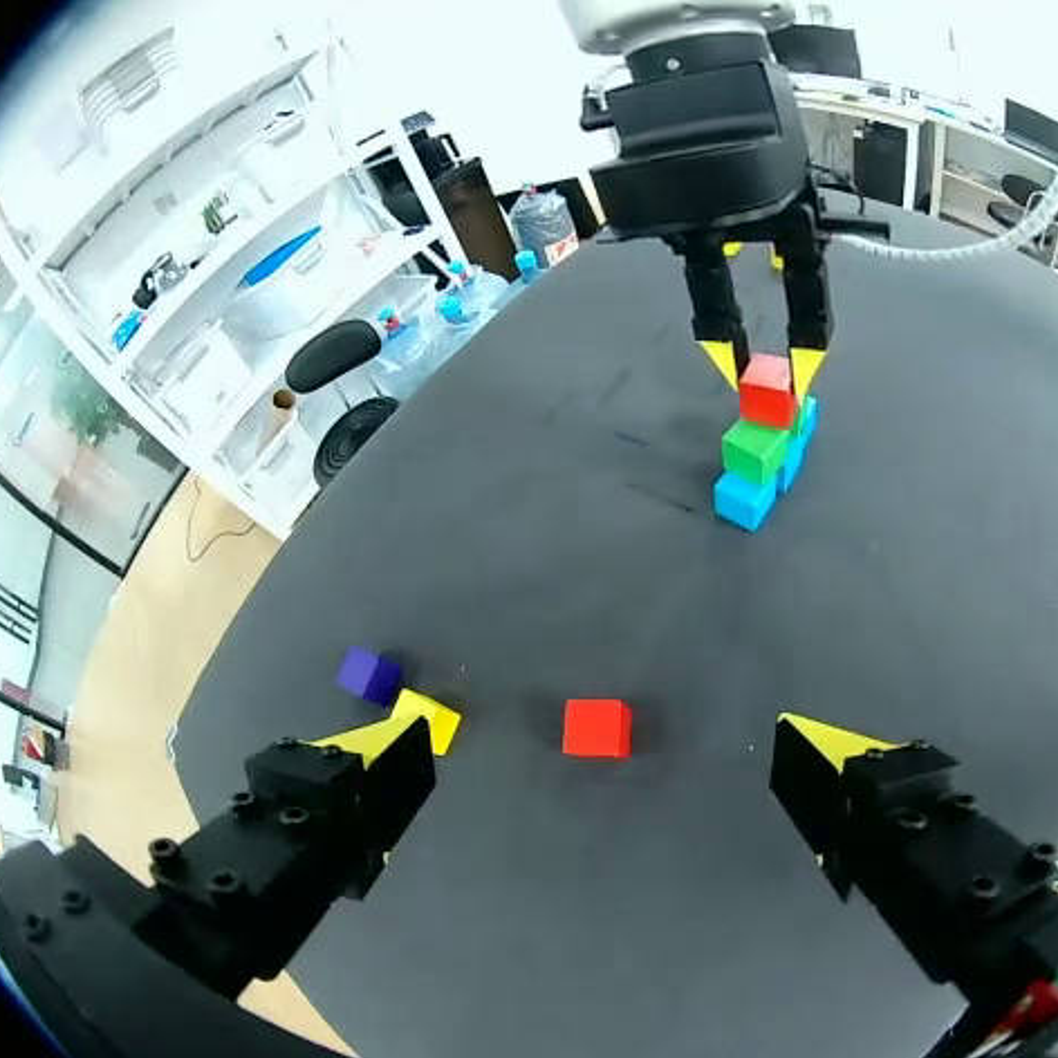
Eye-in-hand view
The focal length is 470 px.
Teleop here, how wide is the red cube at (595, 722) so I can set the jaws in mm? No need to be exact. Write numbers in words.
Thirty-four millimetres.
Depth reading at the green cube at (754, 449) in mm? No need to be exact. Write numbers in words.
Two hundred fifty-five millimetres.
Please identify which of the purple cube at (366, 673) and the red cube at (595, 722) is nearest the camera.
The red cube.
